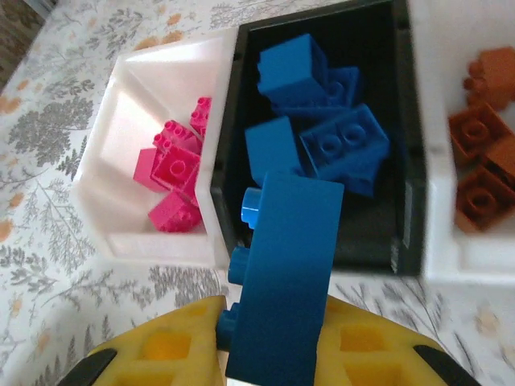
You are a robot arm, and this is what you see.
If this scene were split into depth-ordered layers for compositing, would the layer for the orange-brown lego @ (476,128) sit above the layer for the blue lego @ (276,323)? no
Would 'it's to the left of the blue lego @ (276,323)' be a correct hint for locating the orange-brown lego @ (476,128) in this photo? no
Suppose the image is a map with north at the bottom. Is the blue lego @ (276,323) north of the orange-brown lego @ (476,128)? yes
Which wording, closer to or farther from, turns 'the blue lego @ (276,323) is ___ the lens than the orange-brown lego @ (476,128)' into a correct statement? closer to
